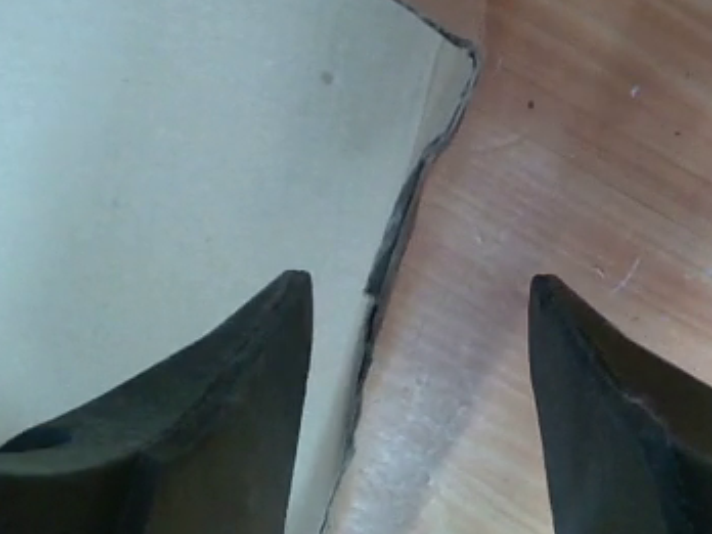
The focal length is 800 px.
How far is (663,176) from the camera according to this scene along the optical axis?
0.156m

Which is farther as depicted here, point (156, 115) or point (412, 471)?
point (412, 471)

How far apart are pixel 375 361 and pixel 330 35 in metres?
0.086

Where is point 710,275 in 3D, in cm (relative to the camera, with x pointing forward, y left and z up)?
(16.4, -7.6, -0.2)

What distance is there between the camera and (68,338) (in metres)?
0.241

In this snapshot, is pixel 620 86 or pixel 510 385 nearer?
pixel 620 86

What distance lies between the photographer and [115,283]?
22.2 cm

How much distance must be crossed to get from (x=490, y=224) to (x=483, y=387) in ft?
0.158

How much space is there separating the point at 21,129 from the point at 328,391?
4.06 inches

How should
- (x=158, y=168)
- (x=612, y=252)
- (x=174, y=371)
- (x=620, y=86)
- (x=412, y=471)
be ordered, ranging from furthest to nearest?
(x=412, y=471), (x=158, y=168), (x=612, y=252), (x=620, y=86), (x=174, y=371)

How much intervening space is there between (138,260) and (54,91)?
0.048m

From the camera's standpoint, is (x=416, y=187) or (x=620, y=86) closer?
(x=620, y=86)

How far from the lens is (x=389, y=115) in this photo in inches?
6.60

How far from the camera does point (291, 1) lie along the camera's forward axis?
6.30 inches

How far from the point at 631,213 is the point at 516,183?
2.5 centimetres

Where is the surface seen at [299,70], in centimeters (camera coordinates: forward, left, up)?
(16.8, 1.2, 4.2)

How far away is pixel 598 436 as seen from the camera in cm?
9.0

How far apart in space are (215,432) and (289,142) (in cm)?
10.2

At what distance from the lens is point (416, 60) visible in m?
0.159

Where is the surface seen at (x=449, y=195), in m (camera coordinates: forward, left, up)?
(0.174, -0.021, 0.016)

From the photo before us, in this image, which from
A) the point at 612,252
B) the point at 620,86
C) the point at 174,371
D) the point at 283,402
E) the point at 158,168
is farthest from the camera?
the point at 158,168

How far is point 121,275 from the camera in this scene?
22.0cm

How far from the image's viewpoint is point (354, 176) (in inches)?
7.05
